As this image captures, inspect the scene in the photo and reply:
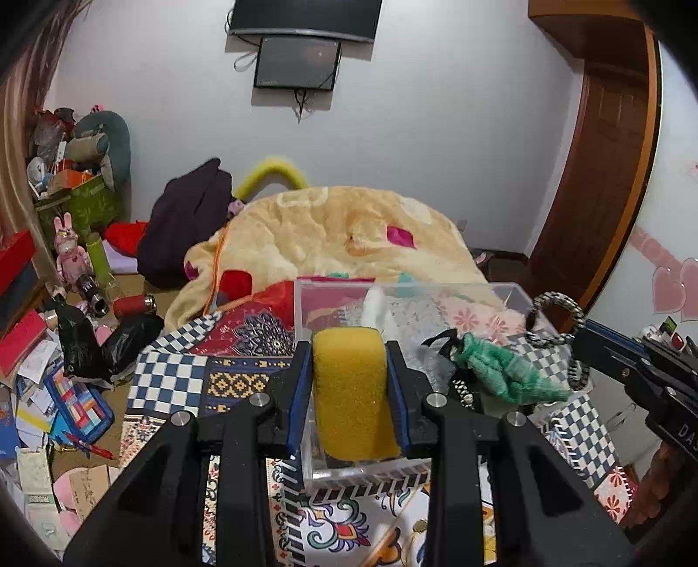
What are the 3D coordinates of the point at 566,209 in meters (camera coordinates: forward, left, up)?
(1.570, -1.745, 0.585)

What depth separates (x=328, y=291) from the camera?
0.773 feet

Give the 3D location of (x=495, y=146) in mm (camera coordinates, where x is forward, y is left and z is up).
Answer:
(1457, -992, 918)

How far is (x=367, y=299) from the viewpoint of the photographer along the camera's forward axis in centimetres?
22.3

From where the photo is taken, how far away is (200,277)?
0.48 m

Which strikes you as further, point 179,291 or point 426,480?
point 179,291

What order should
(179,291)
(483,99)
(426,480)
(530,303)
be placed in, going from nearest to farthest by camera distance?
(426,480) → (530,303) → (179,291) → (483,99)

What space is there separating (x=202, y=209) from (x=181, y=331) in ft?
1.55

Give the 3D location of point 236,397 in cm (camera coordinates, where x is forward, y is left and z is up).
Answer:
(20.7, 10.0, -10.2)

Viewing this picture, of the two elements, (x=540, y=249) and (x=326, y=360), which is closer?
(x=326, y=360)

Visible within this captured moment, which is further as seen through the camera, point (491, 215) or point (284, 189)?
point (491, 215)

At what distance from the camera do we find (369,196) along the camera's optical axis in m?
0.76

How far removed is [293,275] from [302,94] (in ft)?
3.57

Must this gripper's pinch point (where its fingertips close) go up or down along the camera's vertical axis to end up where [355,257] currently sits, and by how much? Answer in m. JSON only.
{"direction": "up", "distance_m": 0.094}

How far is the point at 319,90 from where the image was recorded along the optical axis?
1.08 meters

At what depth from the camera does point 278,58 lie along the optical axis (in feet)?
2.99

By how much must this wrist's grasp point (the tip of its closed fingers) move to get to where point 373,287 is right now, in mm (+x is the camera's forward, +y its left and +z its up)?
(102, -21, 30)

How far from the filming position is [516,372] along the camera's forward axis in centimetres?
17.4

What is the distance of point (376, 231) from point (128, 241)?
2.727ft

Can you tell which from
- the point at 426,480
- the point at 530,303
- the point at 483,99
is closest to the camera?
the point at 426,480

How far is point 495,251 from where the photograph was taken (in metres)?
2.03

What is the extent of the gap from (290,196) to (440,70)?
1.24m

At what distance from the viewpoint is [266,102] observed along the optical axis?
109.8 centimetres

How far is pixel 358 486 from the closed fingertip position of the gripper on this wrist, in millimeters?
122

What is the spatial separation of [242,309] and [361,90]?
52.36 inches

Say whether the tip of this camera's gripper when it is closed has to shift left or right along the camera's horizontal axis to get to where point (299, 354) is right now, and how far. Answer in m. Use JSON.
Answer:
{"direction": "left", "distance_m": 0.020}

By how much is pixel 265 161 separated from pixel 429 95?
39.45 inches
